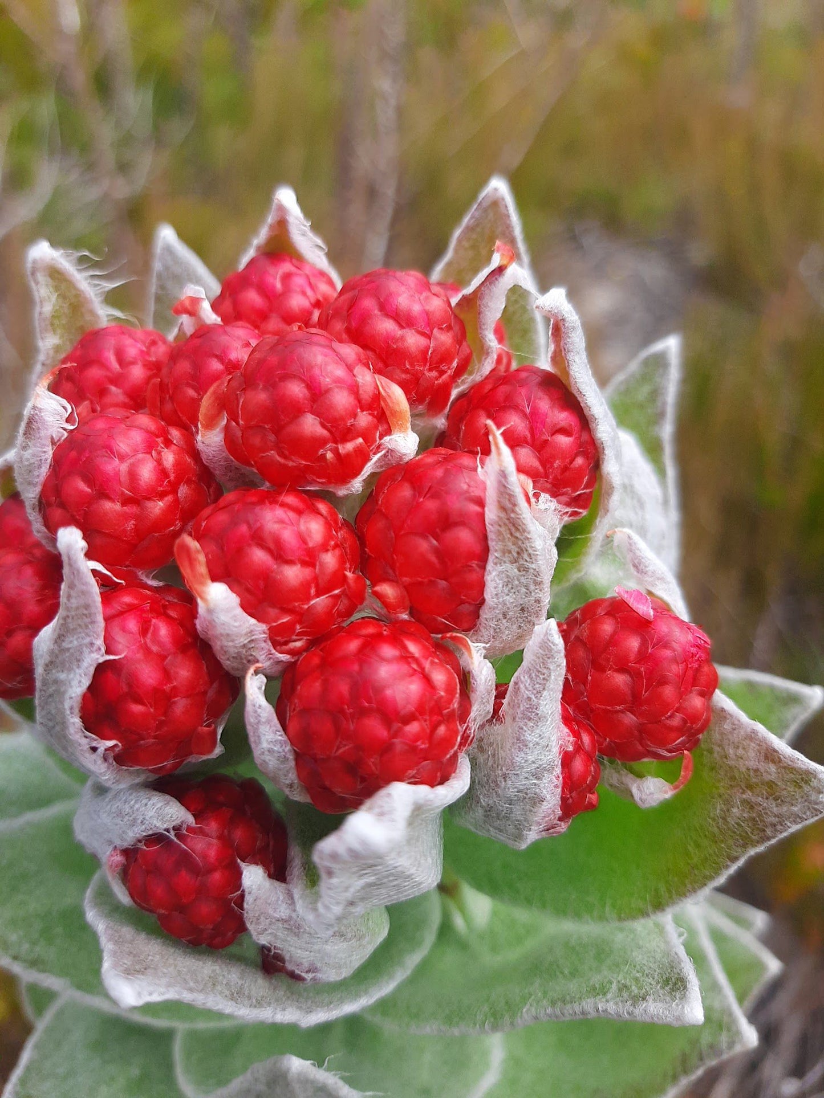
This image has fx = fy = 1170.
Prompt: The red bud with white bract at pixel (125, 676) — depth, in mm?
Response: 112 millimetres.

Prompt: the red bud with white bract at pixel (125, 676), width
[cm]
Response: 2 centimetres.

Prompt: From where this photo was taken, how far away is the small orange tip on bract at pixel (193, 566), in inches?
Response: 4 inches.

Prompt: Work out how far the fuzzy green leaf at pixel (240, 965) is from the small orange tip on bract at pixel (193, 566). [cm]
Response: 5 centimetres.

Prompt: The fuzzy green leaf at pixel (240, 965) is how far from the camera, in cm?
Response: 13 centimetres.

